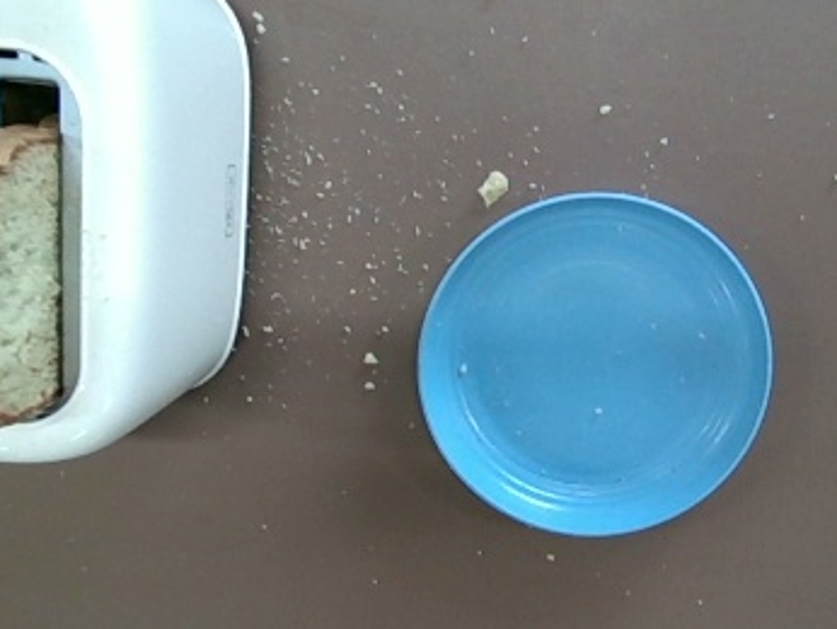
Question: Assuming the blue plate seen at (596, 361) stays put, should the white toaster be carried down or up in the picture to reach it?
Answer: down

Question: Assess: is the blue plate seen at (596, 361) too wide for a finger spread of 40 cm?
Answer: no

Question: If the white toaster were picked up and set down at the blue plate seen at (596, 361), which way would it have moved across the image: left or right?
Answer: right

